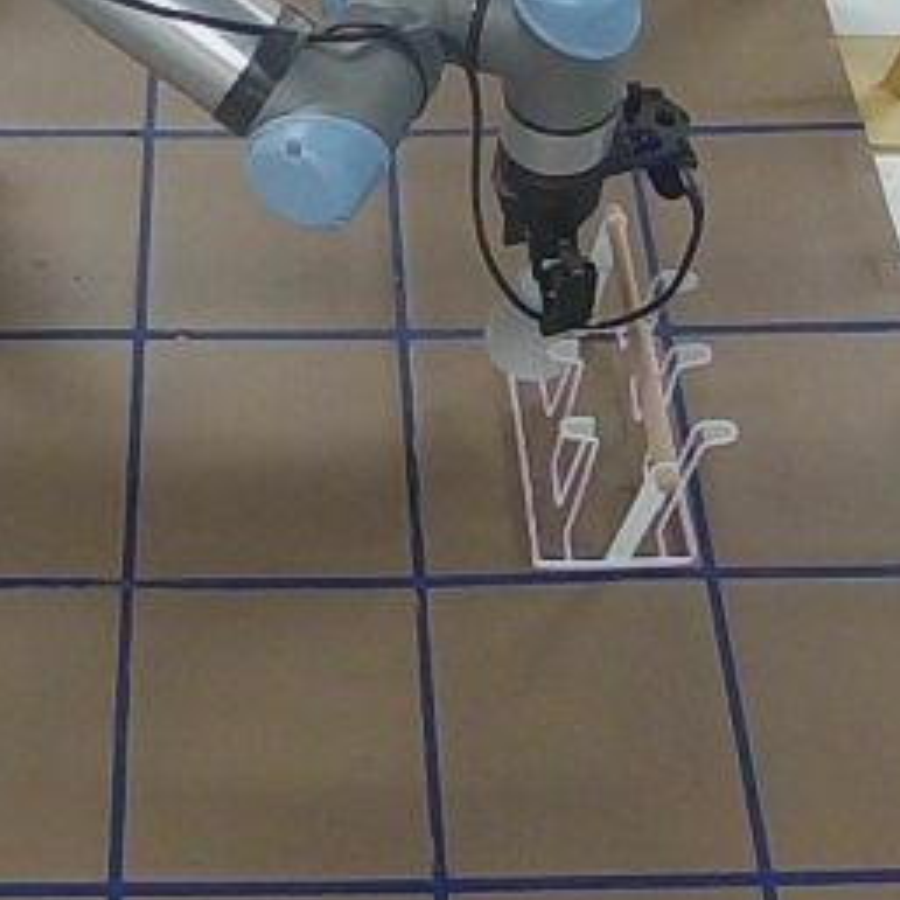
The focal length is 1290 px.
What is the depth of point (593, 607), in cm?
104.8
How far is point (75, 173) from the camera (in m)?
1.271
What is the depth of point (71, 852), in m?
0.956
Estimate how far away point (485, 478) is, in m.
1.106
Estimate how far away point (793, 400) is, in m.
1.141
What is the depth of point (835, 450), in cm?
111.5
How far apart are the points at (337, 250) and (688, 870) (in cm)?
61.0
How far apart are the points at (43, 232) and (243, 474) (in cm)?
31.9
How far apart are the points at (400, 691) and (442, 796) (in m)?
0.085
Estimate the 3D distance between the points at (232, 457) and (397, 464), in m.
0.142
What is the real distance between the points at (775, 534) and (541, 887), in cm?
35.8
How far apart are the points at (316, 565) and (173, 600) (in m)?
0.121
